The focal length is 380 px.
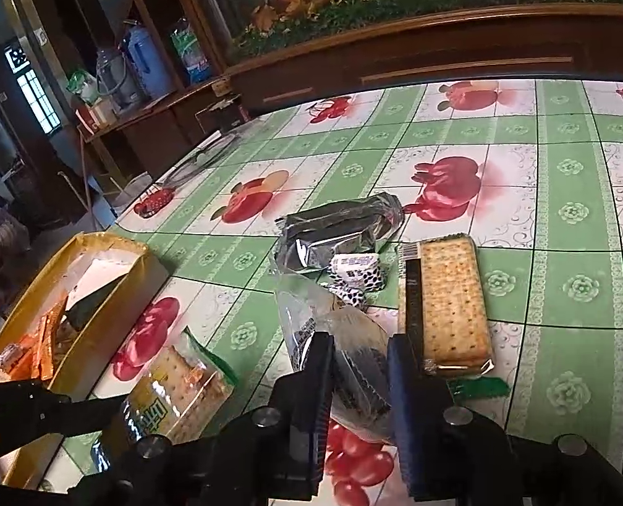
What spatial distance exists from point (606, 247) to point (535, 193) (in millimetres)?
75

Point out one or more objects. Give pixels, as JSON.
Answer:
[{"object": "clear-wrapped dark snack", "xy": [354, 364]}]

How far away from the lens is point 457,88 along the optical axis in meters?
0.41

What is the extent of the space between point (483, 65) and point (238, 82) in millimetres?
891

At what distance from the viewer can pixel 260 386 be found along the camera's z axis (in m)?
0.22

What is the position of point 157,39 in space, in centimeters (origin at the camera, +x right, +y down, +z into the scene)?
(-67.2, -88.0, 132.3)

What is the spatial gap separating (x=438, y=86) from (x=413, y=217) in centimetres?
25.5

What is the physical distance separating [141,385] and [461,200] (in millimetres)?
249

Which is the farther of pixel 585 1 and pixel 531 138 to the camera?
pixel 585 1

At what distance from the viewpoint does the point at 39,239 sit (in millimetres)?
3521

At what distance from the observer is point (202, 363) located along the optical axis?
172 millimetres

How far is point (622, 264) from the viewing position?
0.559ft

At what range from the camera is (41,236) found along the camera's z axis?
354.9cm

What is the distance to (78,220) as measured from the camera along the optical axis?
3.31 meters

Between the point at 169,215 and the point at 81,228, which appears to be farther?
the point at 81,228

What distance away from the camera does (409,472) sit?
6.4 cm

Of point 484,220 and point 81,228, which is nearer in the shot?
point 484,220

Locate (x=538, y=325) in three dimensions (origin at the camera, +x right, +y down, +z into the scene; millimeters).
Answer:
(119, 40, 174)
